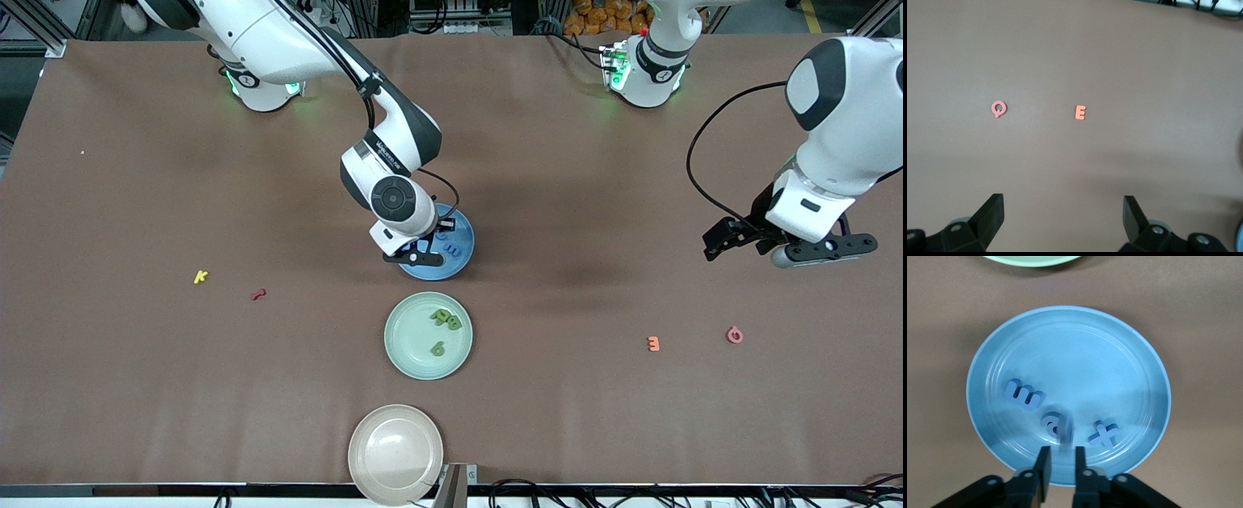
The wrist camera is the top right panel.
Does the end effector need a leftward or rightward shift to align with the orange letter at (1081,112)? Right
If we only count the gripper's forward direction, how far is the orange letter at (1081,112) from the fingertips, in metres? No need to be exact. Approx. 0.32 metres
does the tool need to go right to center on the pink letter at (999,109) No
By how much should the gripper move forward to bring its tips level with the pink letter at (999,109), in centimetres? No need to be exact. Approx. 32 centimetres
